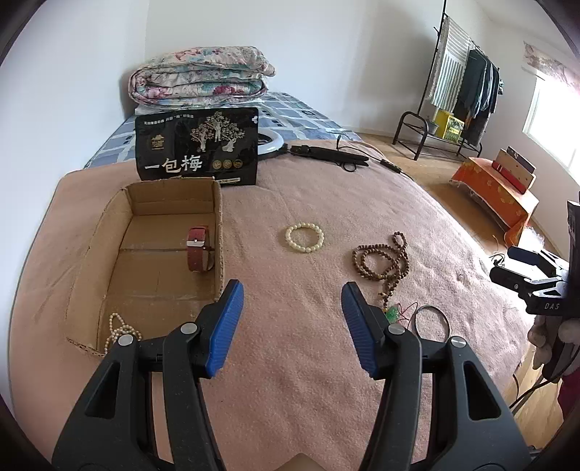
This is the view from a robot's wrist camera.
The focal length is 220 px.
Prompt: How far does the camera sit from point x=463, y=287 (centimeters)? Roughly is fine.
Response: 30 centimetres

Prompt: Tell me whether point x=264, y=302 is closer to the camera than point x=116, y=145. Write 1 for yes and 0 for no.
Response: 1

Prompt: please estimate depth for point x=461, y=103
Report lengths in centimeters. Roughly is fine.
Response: 152 centimetres

